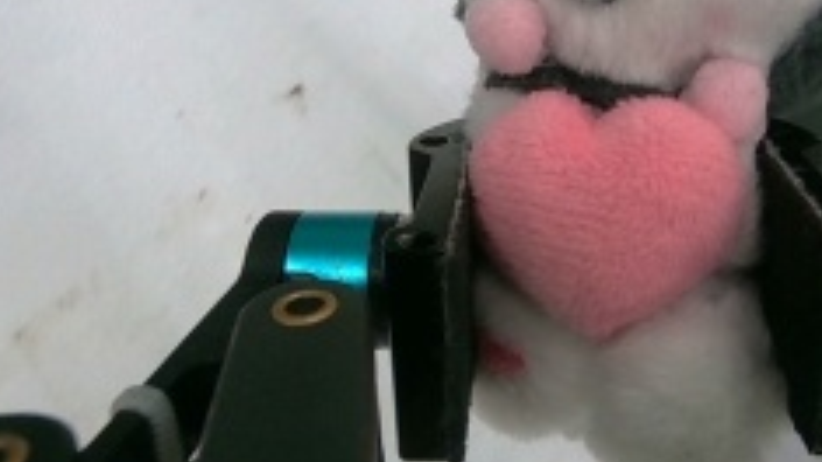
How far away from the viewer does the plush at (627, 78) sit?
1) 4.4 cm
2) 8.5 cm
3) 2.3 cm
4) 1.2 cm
2

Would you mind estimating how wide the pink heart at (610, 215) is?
2.8 cm

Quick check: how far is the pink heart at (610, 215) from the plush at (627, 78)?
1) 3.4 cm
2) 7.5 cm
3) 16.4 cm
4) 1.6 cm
4

